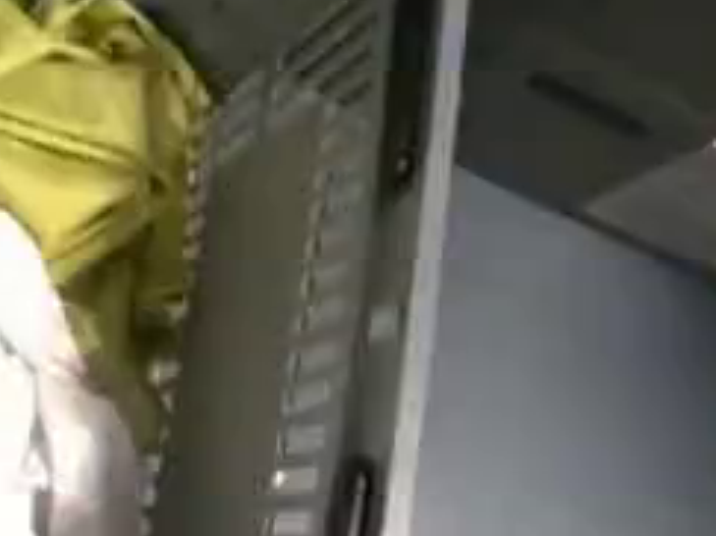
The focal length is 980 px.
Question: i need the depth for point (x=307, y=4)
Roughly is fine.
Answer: approx. 57cm

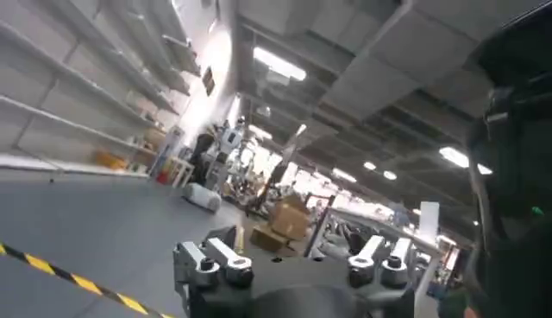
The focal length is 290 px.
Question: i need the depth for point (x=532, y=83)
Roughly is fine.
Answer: approx. 61cm

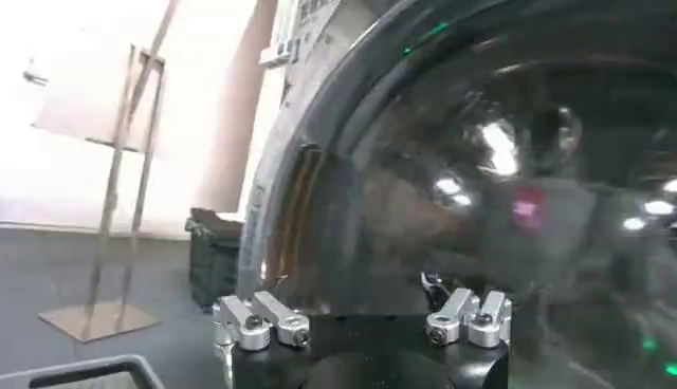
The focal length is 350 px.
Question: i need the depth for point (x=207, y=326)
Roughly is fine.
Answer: approx. 147cm

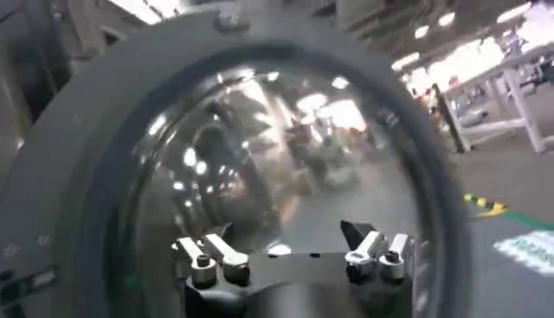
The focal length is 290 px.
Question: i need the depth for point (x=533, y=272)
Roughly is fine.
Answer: approx. 95cm

